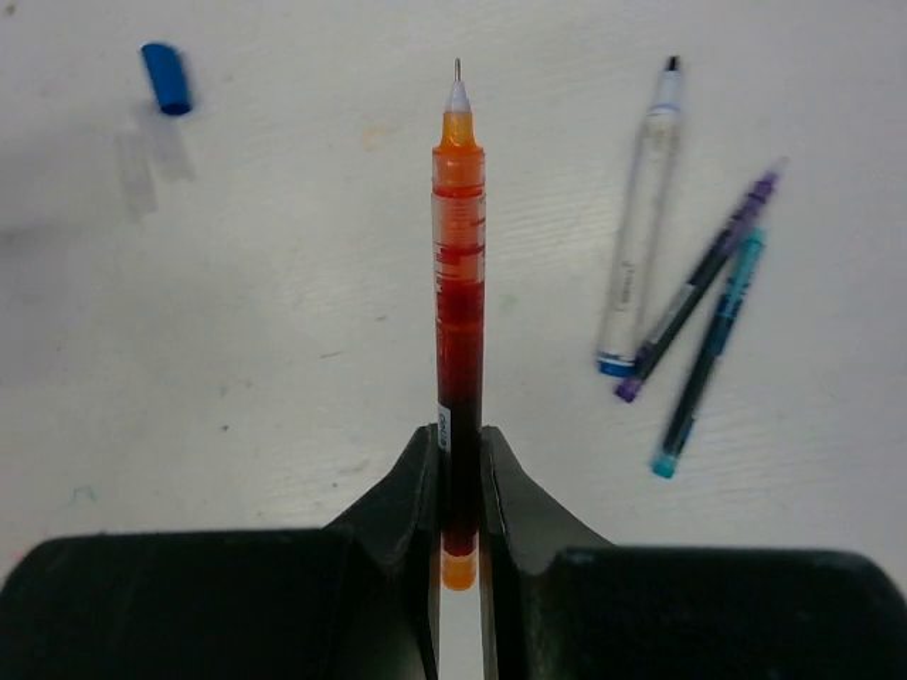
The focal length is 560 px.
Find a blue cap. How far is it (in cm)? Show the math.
Position in the image: (162, 57)
Endpoints: (152, 83), (184, 73)
Span in the image = √((184 − 152)² + (83 − 73)²) = 34 px
Actual span ≈ 1.6 cm
Distance from the camera = focal length × actual span / span in the image = 560 × 1.6 / 34 = 26.4 cm
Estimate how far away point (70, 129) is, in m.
0.291
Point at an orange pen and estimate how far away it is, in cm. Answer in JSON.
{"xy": [458, 159], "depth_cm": 9.1}
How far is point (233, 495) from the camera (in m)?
0.291
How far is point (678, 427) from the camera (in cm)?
24.7
